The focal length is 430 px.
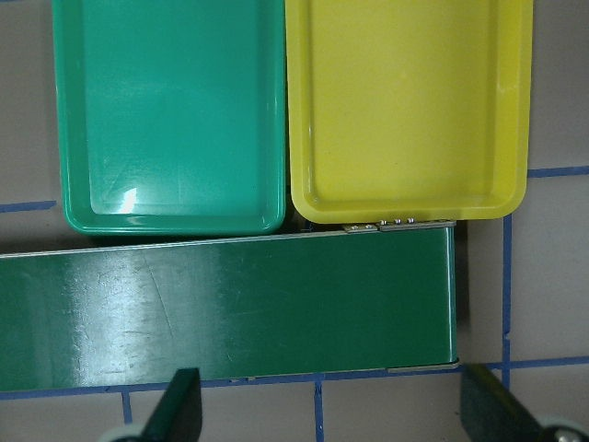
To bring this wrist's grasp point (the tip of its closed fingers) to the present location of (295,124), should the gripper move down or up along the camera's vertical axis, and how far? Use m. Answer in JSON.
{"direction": "up", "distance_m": 0.163}

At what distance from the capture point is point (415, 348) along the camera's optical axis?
1.515 ft

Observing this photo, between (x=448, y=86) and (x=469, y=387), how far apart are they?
0.429 meters

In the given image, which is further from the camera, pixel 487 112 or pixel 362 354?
pixel 487 112

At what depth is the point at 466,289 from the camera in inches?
20.71

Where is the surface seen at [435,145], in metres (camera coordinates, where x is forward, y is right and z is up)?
(0.502, 0.163, 0.088)

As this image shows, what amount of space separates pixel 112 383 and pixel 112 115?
302 millimetres

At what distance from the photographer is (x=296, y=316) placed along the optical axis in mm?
458

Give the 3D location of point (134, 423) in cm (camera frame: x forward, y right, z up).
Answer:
(55.2, -20.9, -26.1)

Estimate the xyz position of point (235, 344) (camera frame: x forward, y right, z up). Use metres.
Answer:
(0.462, -0.066, -0.134)

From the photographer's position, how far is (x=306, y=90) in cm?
47.8

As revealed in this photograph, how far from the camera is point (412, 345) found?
0.461 metres

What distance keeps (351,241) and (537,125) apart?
26.6cm

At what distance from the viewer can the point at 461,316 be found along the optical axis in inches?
20.90

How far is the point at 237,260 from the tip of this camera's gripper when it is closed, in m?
0.298

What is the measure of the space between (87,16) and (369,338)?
1.560 ft

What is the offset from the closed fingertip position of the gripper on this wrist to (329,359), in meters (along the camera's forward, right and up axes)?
(0.304, 0.024, -0.093)

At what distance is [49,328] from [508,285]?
53.4cm

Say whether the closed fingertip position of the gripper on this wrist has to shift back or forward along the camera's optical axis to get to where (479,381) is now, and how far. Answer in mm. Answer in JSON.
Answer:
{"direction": "back", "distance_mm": 30}

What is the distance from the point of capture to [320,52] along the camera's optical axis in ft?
1.594

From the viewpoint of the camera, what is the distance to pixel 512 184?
48.1 cm

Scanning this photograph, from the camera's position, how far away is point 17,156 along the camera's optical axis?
505 mm

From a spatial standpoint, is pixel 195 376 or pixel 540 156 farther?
pixel 540 156

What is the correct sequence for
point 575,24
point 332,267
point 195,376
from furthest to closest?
point 575,24 → point 332,267 → point 195,376

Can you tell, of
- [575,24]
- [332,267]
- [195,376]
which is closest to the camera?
[195,376]

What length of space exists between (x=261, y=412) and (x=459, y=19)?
530mm

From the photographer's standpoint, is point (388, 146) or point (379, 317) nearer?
point (379, 317)
